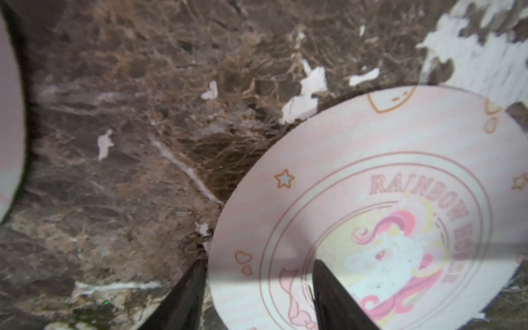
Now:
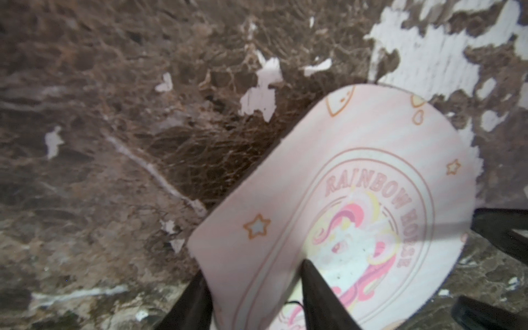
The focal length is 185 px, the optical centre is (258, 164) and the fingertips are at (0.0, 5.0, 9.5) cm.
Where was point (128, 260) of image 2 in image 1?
[163, 258]
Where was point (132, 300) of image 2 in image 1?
[163, 296]
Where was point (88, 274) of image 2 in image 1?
[126, 269]
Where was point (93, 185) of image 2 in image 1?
[137, 186]
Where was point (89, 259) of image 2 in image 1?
[128, 255]
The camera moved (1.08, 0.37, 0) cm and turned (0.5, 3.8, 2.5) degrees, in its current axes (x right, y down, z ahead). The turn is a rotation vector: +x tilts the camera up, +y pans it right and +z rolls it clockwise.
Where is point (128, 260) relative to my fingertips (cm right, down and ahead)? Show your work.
In image 1: (163, 258)
Lens distortion: small
Corrected for the turn = (163, 258) rotated by (-0.5, -3.8, -2.5) degrees = (151, 268)
Shift in x = 151 - 128 = 23 px
Pixels from centre = 151 - 258 = -107 px
Depth = (focal length * move right - pixels from centre * move ahead) / shift = (185 * 1.08 - (-107) * 0) / 23 = (199.8 - 0) / 23 = 199.8 / 23 = 8.7 cm
Right of the camera: about -6.1 cm
Down from the camera: about 4.2 cm
From the fingertips = (right, down, depth) - fingertips = (-6.1, 4.2, 8.7) - (0.0, 5.0, 9.5) = (-6.1, -0.8, -0.8) cm
Would closing now pinch that exact spot? no
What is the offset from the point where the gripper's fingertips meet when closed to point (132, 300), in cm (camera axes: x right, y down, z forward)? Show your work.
In image 1: (163, 296)
Lens distortion: small
Corrected for the turn = (163, 296) rotated by (-0.5, -3.8, -2.5) degrees = (152, 308)
Shift in x = 152 - 132 = 20 px
Pixels from centre = 152 - 258 = -106 px
Depth = (focal length * move right - pixels from centre * move ahead) / shift = (185 * 1.08 - (-106) * 0) / 20 = (199.8 - 0) / 20 = 199.8 / 20 = 10.0 cm
Right of the camera: about -6.8 cm
Down from the camera: about 6.9 cm
From the fingertips = (right, down, depth) - fingertips = (-6.8, 6.9, 10.0) - (0.0, 5.0, 9.5) = (-6.8, 1.9, 0.5) cm
Would closing now pinch that exact spot? no
